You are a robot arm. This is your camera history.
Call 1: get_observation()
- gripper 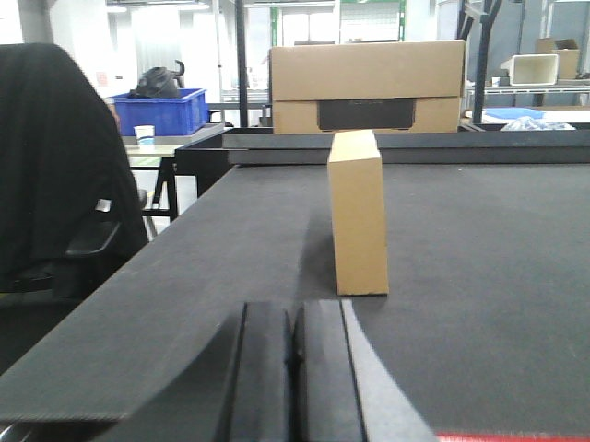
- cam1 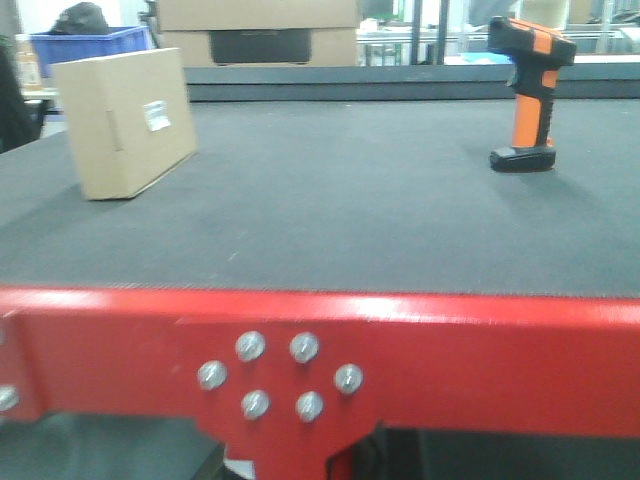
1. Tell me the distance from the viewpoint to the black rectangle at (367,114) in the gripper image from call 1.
Roughly 44.3 in
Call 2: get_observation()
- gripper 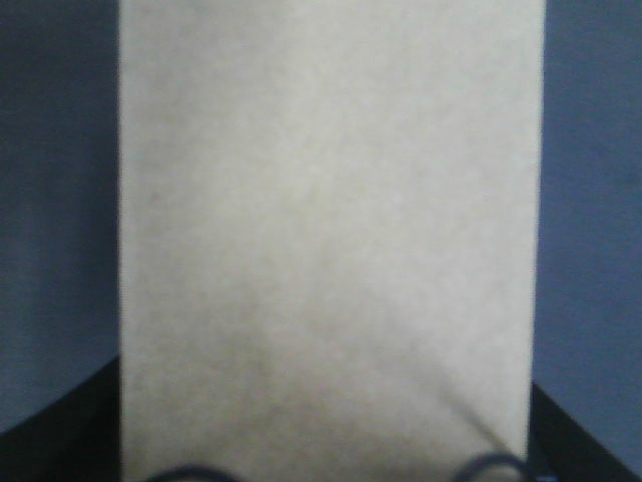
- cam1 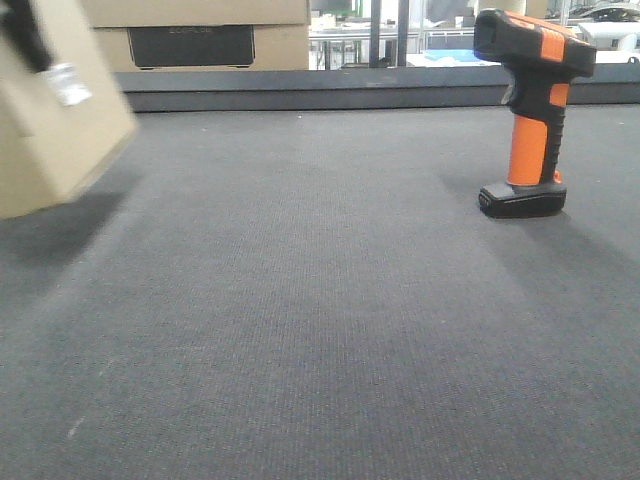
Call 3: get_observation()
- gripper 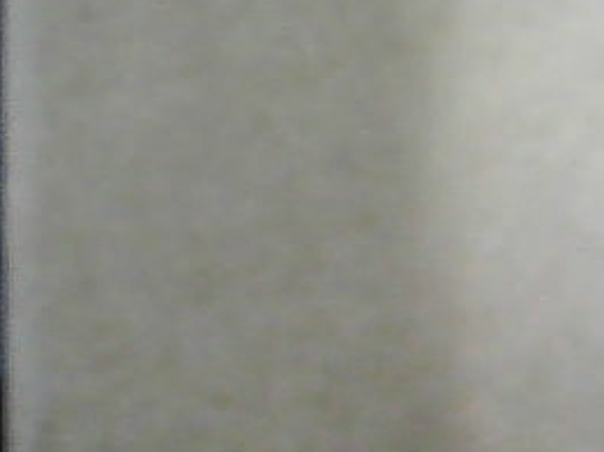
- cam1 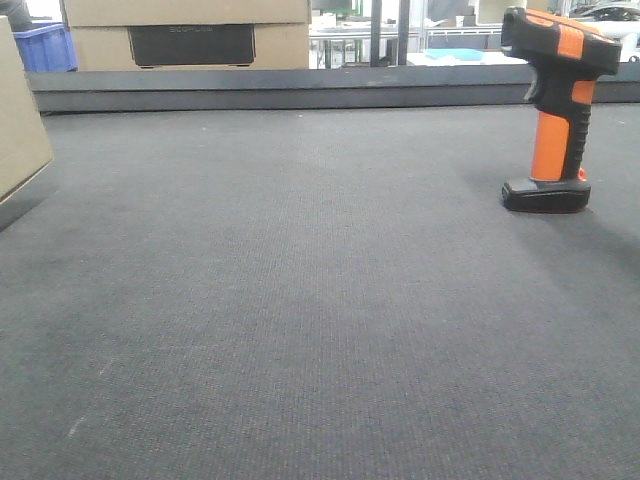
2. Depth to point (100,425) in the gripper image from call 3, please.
Roughly 2.9 in
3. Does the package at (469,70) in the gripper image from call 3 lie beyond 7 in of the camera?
Nope
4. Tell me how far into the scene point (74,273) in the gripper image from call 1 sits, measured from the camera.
Roughly 44.2 in
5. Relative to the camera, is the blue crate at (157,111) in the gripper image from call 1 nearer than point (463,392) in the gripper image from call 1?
Nope
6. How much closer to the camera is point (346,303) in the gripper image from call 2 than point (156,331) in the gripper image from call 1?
14.4 in
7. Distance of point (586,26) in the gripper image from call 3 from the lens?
Roughly 2.6 in
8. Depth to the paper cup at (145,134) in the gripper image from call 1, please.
Roughly 66.0 in
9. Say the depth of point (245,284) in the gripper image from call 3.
Roughly 2.8 in
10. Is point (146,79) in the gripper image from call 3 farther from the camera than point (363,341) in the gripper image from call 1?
Nope
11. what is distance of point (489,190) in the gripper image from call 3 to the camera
Roughly 2.7 in
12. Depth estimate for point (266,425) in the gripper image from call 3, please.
Roughly 2.8 in
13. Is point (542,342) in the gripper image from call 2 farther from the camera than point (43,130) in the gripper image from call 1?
Nope
